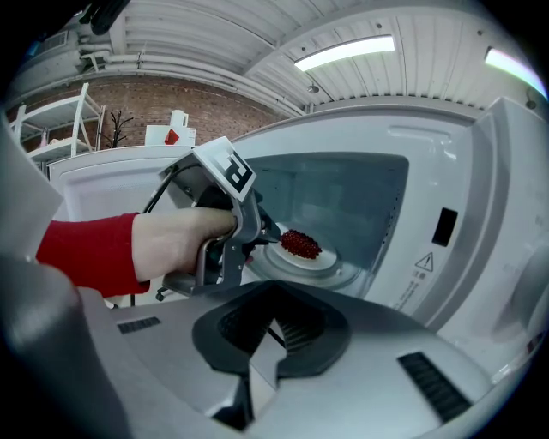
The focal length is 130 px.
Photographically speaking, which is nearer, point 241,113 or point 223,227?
point 223,227

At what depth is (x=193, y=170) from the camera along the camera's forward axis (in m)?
0.11

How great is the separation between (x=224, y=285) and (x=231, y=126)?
7.636 ft

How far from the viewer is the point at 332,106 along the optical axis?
77.80 inches

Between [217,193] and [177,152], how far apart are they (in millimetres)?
119

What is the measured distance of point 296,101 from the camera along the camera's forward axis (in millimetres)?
2153

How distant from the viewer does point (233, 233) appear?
123mm

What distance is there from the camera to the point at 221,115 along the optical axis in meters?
1.61

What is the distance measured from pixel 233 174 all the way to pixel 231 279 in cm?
10.7

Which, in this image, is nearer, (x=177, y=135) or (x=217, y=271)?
(x=217, y=271)

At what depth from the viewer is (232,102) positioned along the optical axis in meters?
1.62

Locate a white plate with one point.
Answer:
(316, 260)

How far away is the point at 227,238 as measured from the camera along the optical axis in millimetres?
121

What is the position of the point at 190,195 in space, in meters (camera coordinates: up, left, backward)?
(0.027, 0.112, -0.153)

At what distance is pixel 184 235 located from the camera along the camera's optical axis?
0.333ft

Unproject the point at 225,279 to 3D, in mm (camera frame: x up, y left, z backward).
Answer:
(-60, 47, -111)

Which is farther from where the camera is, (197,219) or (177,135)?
(177,135)

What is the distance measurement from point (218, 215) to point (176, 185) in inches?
2.98

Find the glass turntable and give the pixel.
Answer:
(347,275)
